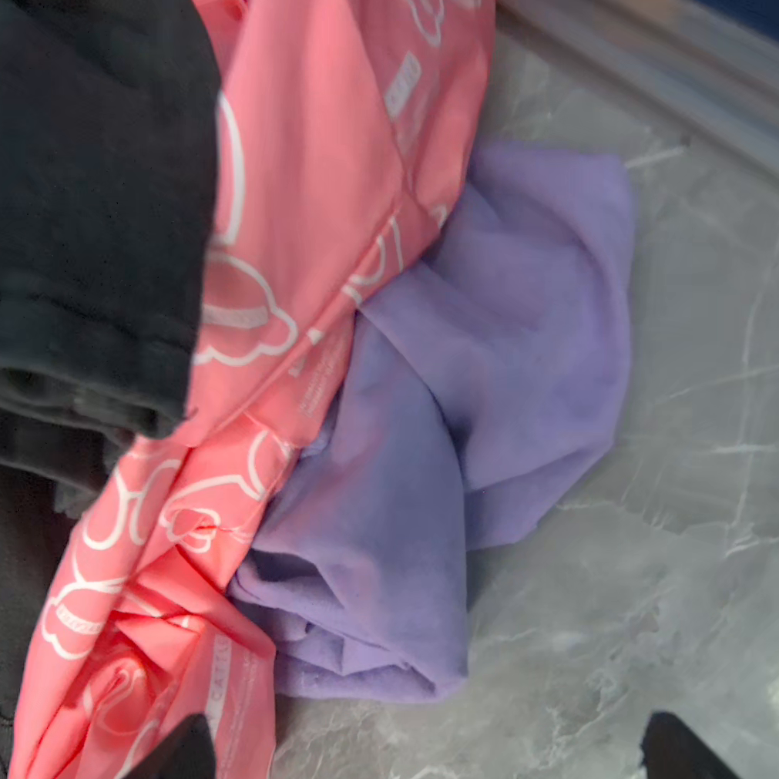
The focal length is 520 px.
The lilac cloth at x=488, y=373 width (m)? Approximately 0.077 metres
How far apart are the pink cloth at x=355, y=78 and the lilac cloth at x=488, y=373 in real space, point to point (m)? Approximately 0.075 metres
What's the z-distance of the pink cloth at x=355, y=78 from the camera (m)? Approximately 0.121 metres
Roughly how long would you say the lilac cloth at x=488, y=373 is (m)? Approximately 0.190 metres
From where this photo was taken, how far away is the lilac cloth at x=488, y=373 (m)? Approximately 0.147 metres
